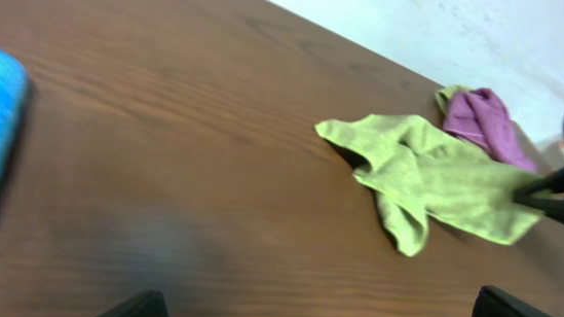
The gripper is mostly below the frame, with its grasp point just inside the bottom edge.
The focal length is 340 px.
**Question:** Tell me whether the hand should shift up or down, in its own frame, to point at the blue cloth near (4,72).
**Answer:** up

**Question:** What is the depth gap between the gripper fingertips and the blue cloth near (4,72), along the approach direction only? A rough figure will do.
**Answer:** 14 cm

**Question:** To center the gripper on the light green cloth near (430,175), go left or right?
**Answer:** right

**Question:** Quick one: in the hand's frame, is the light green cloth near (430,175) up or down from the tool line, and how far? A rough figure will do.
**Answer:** 10 cm down

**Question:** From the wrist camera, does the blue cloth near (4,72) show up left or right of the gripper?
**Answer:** left

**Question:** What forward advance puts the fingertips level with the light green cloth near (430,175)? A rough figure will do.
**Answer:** 32 cm

